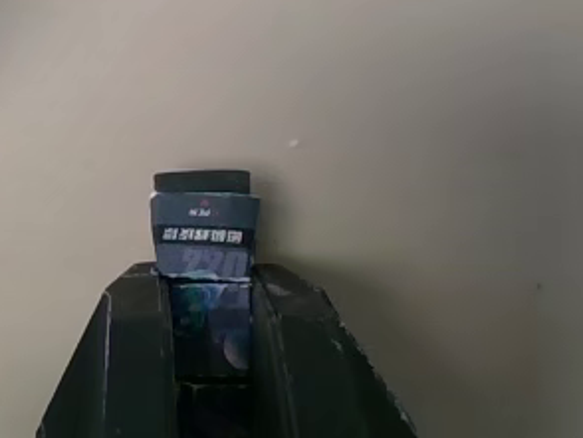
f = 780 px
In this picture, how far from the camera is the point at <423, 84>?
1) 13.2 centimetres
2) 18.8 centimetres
1) 13.2 centimetres

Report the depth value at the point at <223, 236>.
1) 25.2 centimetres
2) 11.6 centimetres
2) 11.6 centimetres

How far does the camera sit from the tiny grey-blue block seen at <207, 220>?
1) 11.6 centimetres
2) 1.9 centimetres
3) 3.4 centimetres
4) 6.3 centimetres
1) 11.6 centimetres

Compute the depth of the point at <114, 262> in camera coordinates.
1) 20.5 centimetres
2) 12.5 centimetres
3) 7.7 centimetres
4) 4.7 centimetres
2) 12.5 centimetres

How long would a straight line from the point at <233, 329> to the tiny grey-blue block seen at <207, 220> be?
1.7 centimetres.

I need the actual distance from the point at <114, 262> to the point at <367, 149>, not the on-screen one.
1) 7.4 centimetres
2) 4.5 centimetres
2) 4.5 centimetres

